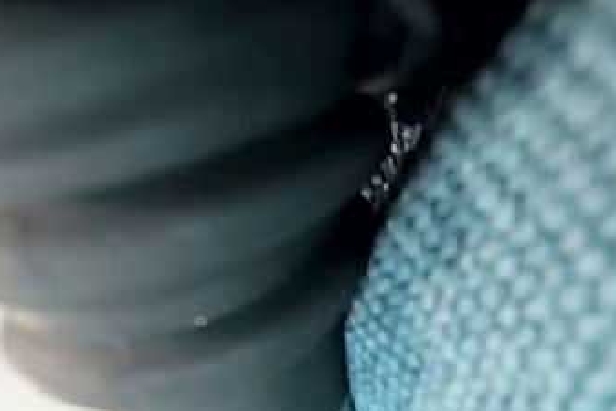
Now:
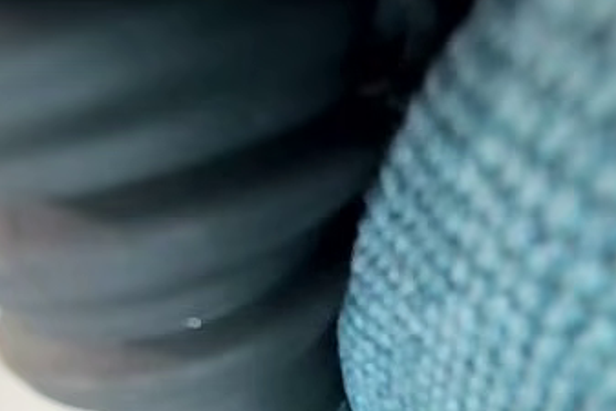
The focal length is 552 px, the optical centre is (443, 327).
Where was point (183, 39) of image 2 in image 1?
on the gripper
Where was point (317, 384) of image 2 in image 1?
on the gripper
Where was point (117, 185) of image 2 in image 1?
on the gripper
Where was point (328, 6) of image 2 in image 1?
on the gripper
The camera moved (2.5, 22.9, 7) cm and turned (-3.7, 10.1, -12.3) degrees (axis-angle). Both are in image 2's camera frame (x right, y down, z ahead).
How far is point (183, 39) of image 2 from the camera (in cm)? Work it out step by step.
Same point in image 1: it moves with the camera, so can't triangulate
Estimated depth ≈ 3.5 cm
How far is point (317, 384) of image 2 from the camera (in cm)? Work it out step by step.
Same point in image 1: it moves with the camera, so can't triangulate
Estimated depth ≈ 6.4 cm
